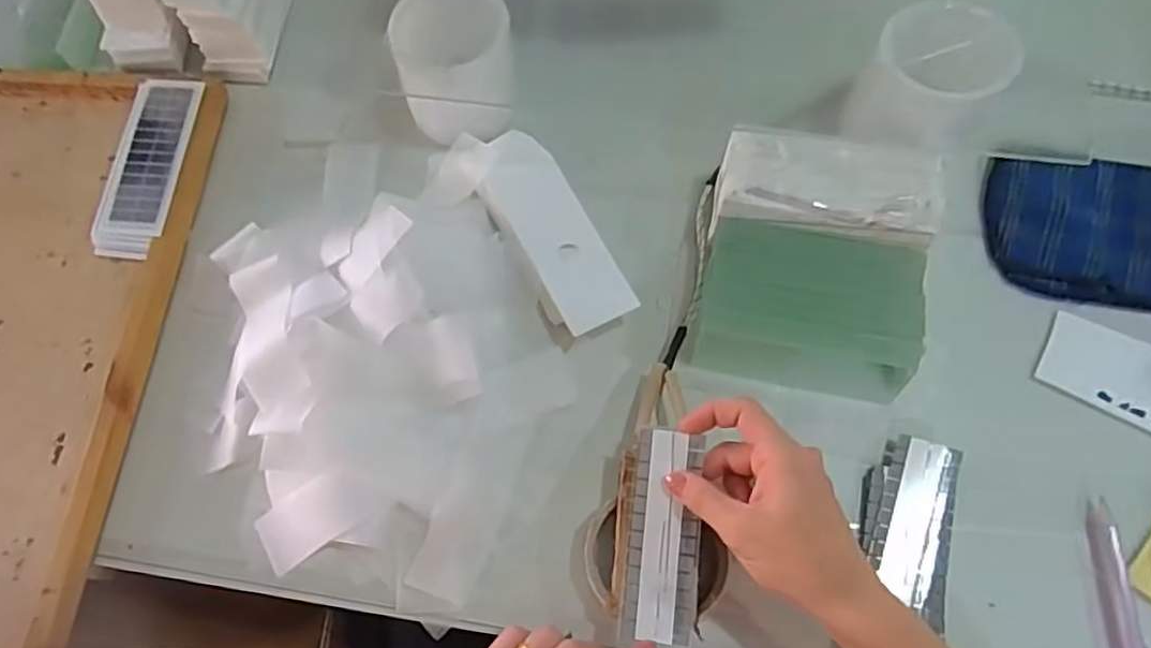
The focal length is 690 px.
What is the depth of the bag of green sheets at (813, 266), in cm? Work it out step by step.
Endpoints: (834, 137), (794, 387)
Real span ≈ 17.7 cm
Span in pixels = √((834 - 794)² + (387 - 137)²) = 253 px
Distance from the camera = focal length × real span / span in pixels = 690 × 17.7 / 253 = 48.3 cm
